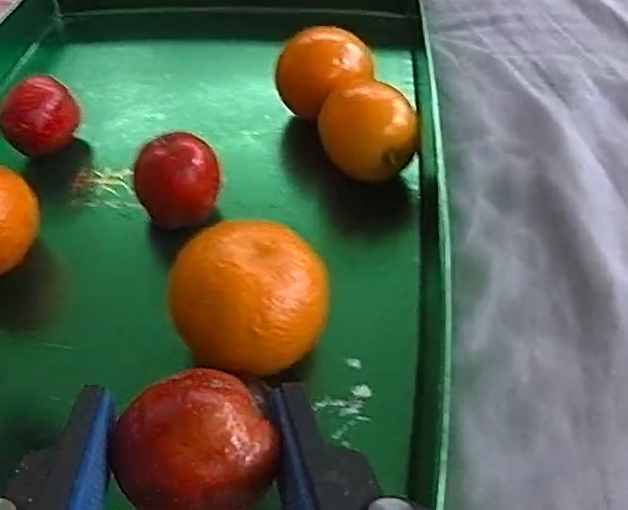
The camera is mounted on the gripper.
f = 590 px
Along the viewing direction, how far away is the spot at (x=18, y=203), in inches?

7.2 inches

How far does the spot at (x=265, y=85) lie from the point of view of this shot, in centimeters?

26.5 centimeters

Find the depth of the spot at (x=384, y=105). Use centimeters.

20.3 centimeters

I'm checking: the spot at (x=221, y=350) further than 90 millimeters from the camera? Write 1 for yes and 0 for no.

1

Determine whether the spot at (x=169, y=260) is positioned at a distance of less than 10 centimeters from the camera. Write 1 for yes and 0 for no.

0

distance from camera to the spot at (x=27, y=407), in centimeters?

16.3 centimeters

